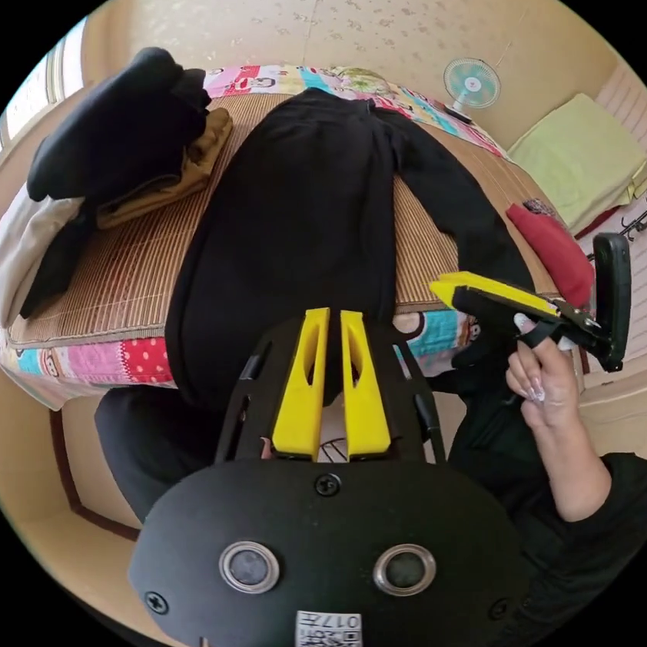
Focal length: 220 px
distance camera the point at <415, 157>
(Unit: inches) 15.4
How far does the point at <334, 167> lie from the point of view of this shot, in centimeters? 32.6
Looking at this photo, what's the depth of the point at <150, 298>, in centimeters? 22.4
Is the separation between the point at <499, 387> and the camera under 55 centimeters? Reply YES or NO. YES.
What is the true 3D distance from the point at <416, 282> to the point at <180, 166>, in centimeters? 41.4
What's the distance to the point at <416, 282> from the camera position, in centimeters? 28.6
